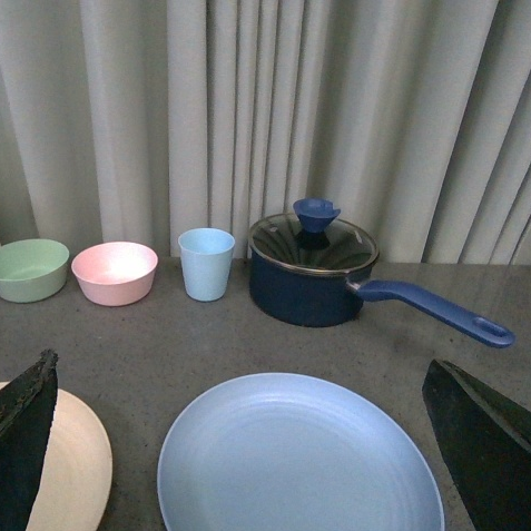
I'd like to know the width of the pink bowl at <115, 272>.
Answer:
11.0 cm
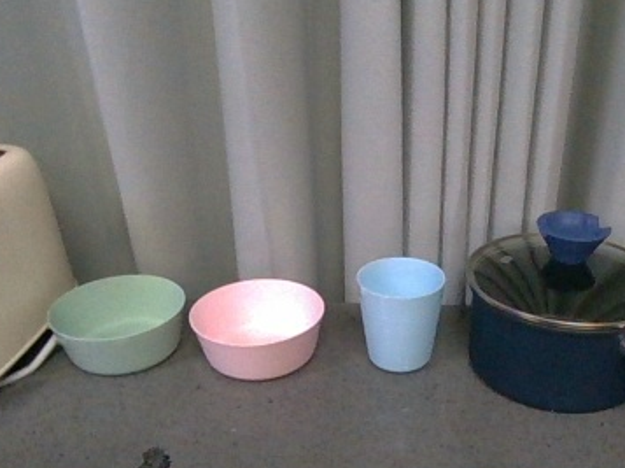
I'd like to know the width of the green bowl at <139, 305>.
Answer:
11.2 cm
